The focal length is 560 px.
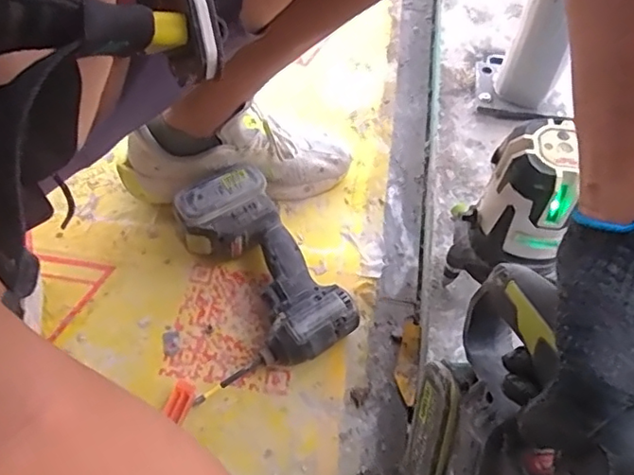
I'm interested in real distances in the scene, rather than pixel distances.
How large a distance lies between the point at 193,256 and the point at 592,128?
0.49 metres

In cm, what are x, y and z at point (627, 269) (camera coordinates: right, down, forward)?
(14.5, 1.5, 26.4)

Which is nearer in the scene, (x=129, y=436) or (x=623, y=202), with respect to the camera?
(x=623, y=202)

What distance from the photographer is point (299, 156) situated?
71.4cm

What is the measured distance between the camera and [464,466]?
37.5cm

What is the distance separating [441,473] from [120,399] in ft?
0.75

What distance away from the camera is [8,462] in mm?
257

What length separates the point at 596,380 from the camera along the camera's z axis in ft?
0.84

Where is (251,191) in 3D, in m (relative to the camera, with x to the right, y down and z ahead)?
(-0.077, -0.054, 0.661)

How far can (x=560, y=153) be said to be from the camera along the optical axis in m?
0.45

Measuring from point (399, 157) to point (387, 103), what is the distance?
110 mm

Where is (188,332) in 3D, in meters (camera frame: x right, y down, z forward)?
(-0.144, 0.107, 0.632)

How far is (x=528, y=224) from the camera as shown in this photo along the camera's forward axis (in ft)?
1.56

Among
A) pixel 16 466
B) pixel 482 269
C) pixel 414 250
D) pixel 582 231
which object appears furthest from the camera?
pixel 414 250

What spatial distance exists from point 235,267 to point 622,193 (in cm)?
47.4

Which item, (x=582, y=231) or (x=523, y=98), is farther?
(x=523, y=98)

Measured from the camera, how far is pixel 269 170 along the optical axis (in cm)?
70.8

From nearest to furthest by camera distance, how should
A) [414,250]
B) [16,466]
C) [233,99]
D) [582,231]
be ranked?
[16,466] < [582,231] < [233,99] < [414,250]

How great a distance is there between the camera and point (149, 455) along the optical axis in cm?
30.8

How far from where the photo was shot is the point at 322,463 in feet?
1.84

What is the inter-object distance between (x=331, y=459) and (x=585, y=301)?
0.37 metres

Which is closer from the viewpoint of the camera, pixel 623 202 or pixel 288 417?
pixel 623 202

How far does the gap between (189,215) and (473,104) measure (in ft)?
1.32
